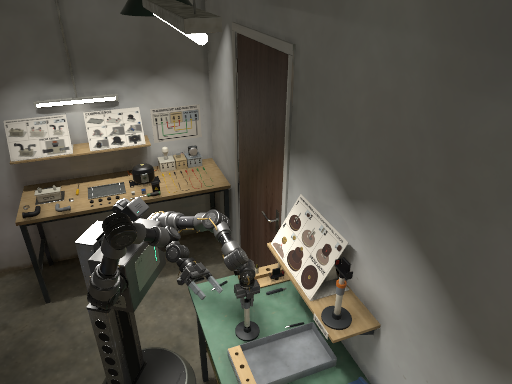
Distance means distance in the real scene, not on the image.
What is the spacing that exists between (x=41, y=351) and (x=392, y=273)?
8.370 ft

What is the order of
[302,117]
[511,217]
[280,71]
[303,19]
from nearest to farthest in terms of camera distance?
1. [511,217]
2. [303,19]
3. [302,117]
4. [280,71]

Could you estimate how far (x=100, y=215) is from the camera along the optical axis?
3.608m

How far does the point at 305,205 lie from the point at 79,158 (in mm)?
2234

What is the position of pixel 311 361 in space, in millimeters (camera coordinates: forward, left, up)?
(1815, -251, -766)

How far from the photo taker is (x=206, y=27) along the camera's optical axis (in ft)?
2.673

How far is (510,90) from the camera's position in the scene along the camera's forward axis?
35.87 inches

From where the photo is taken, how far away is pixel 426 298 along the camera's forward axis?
1.299m

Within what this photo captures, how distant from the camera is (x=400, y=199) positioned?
4.380ft

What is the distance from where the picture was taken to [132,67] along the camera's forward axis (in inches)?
123.30

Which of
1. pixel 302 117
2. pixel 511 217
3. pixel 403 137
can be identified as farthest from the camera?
pixel 302 117

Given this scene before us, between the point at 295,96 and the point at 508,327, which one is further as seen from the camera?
the point at 295,96

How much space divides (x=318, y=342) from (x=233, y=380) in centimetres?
44.2

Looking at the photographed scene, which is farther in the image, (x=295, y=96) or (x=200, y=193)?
(x=200, y=193)

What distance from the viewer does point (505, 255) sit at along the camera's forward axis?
3.271ft

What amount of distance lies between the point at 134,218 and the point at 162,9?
3.045 feet

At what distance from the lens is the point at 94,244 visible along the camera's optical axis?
69.87 inches

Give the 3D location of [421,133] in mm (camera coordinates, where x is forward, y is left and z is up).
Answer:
(1194, -492, 174)

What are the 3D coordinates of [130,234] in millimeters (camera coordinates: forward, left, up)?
(1394, 436, -148)

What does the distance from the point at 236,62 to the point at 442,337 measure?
2.025 meters

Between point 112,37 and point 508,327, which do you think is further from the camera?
point 112,37

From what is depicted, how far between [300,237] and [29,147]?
2.264 m

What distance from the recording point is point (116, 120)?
317.8cm
